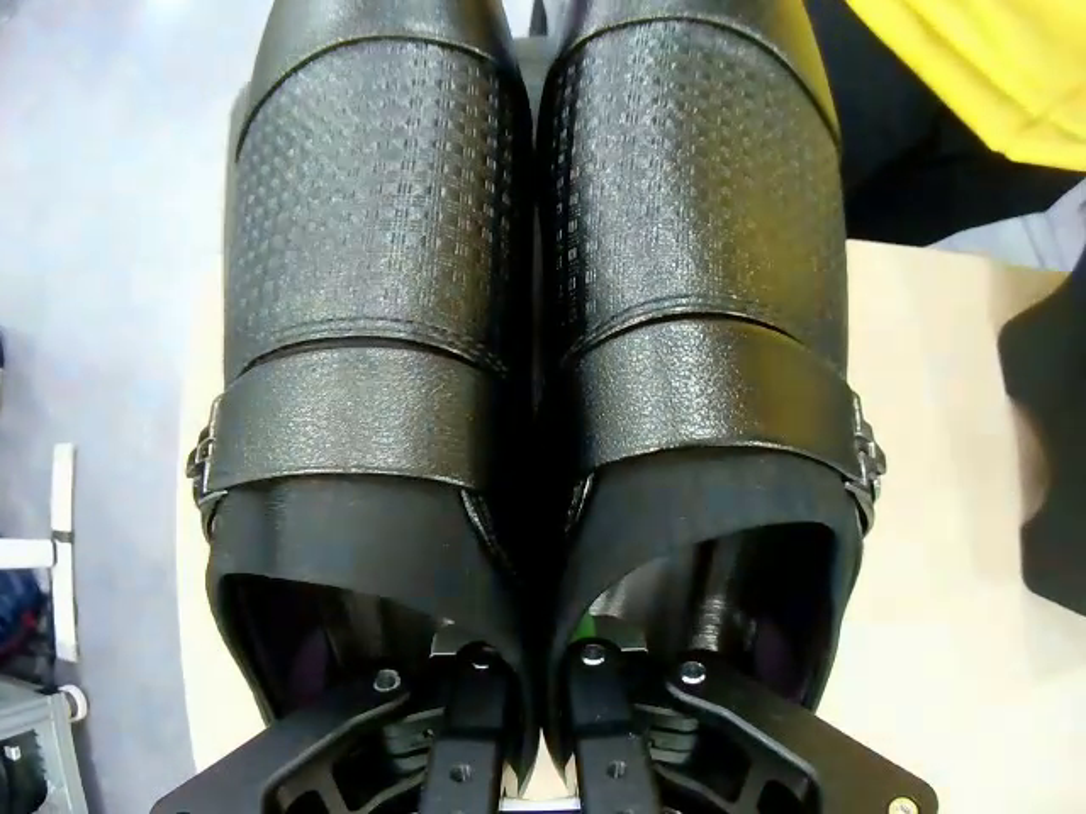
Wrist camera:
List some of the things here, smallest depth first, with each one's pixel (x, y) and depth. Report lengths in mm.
- black object: [1042, 350]; 271 mm
- black object: [913, 172]; 513 mm
- white metal frame: [55, 555]; 1099 mm

